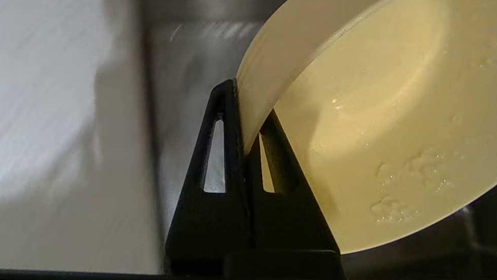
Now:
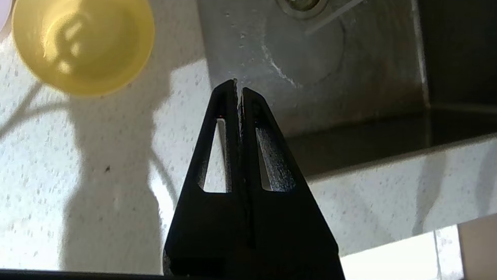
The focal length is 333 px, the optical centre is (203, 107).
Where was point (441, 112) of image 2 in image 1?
[493, 259]
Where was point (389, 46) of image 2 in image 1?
hidden
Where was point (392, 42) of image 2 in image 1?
hidden
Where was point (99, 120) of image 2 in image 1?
out of view
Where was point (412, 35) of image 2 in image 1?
hidden
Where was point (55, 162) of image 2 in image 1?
out of view
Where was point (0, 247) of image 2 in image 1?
out of view
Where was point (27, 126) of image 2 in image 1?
out of view
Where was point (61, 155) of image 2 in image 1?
out of view
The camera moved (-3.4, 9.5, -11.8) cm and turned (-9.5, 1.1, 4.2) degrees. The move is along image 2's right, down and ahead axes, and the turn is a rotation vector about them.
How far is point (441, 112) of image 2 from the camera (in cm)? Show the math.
Same point in image 1: (493, 259)
Lens distortion: small
Corrected for the turn = (493, 259) rotated by (9.5, -1.1, -4.2) degrees = (475, 175)
Parallax in y = 175 - 112 = 63 px
Pixels from centre = 175 - 107 = 68 px
Depth = (focal length * move down - pixels from centre * move ahead) / parallax = (333 * 9.5 - 68 * (-11.8)) / 63 = (3163.5 - (-802.4)) / 63 = 3965.9 / 63 = 63.0 cm
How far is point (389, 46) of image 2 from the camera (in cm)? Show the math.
Same point in image 1: hidden, so can't triangulate
Estimated depth ≈ 66.7 cm
